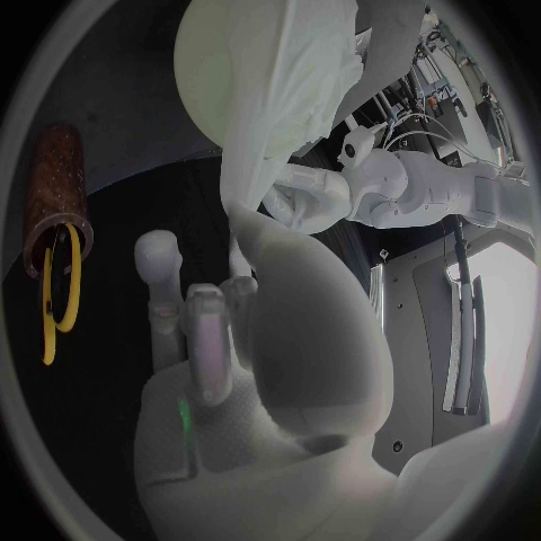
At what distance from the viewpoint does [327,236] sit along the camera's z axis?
1349 millimetres

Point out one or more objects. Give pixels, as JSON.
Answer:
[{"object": "holder", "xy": [58, 197]}, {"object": "balloon", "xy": [214, 68]}, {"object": "scissors", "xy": [58, 293]}]

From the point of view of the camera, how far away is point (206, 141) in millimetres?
240
